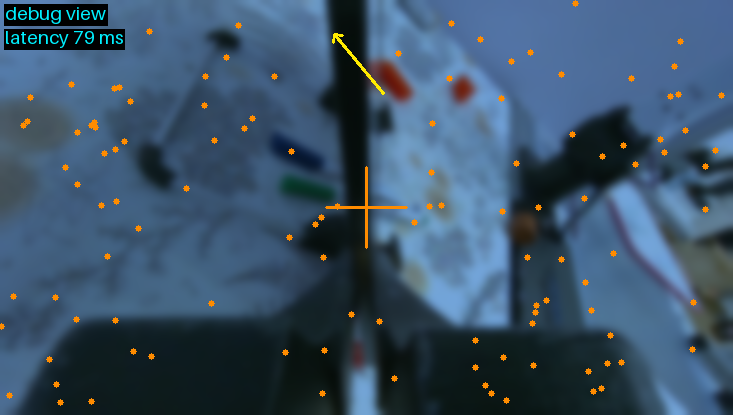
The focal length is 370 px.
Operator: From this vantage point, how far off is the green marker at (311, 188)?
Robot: Around 10.3 in.
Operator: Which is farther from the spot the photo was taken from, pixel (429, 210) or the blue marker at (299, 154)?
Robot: It's pixel (429, 210).
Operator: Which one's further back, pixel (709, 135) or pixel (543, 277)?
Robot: Pixel (709, 135) is further.
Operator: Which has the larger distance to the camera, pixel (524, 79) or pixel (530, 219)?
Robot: Pixel (524, 79) sits farther back.
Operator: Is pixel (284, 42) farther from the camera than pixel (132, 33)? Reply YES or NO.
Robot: YES
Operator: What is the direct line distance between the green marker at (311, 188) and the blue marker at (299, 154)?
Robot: I'd say 1.1 in.
